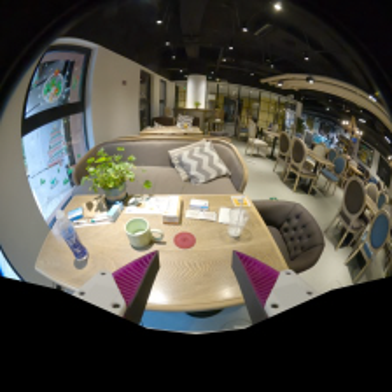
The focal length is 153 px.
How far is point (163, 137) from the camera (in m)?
1.65
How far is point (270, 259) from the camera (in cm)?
53.6
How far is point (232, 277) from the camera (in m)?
0.48
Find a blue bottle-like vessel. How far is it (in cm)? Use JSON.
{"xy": [75, 247], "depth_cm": 41.4}
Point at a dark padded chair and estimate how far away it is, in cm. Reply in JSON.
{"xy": [294, 230], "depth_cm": 89.3}
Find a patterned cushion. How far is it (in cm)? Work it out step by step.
Location: (198, 161)
Endpoints: (194, 147), (210, 179)
Apparent size = √((210 − 194)² + (179 − 147)²) = 36 px
Actual size ≈ 36.9 cm
Depth = focal length × actual size ÷ apparent size = 153 × 36.9 ÷ 36 = 156.8 cm
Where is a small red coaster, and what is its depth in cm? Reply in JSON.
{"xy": [186, 239], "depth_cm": 62.1}
